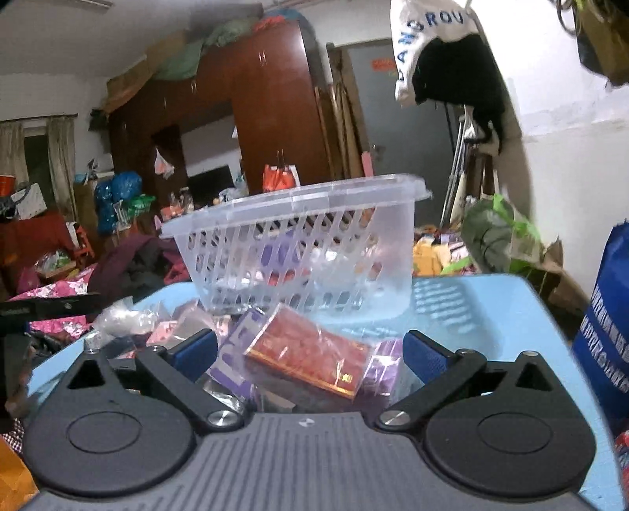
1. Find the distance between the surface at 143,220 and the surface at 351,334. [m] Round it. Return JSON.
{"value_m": 3.2}
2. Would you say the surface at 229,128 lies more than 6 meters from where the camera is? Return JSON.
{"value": false}
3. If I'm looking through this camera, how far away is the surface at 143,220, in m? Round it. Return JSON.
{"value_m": 2.8}
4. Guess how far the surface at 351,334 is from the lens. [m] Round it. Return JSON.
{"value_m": 0.3}
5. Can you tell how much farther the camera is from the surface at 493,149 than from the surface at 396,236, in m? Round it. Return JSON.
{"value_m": 0.8}
